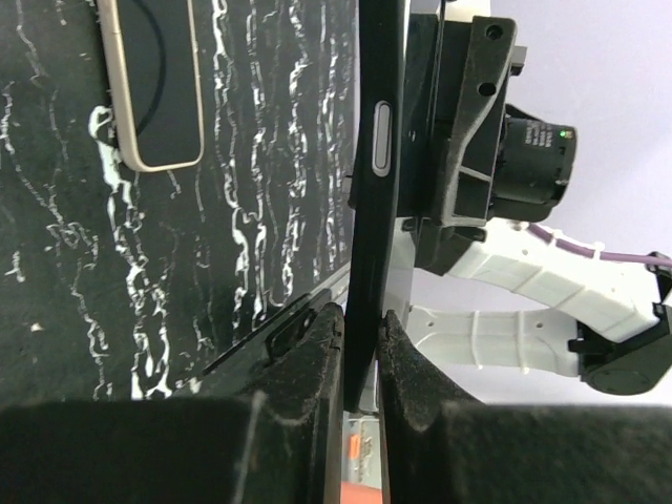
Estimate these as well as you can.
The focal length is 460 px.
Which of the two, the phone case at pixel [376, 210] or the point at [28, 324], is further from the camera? The point at [28, 324].
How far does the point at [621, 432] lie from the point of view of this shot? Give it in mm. Approx. 30 mm.
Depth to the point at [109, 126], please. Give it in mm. Approx. 290 mm.
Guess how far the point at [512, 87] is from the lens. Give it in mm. Approx. 699 mm.
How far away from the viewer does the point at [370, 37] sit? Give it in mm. Approx. 100 mm.
